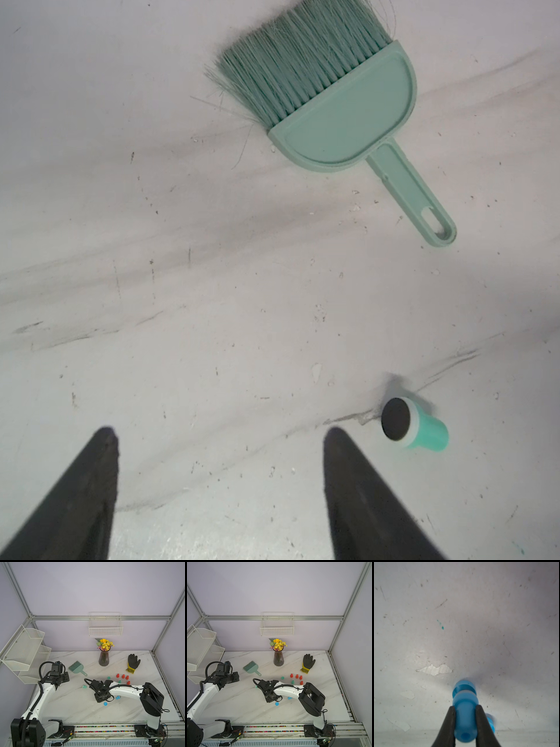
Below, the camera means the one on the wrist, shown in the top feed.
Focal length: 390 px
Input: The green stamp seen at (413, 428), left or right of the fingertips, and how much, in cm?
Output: From here, 10.8 cm to the right.
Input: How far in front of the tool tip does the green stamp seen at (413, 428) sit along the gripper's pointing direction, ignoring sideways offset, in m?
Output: Roughly 0.091 m.
